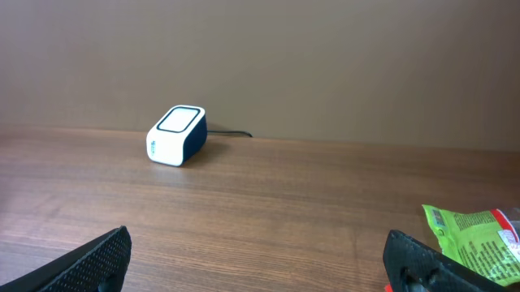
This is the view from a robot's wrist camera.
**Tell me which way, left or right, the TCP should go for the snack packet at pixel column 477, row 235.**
Right.

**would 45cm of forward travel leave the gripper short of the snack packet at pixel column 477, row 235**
No.

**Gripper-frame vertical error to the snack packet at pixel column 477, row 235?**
16.8cm down.

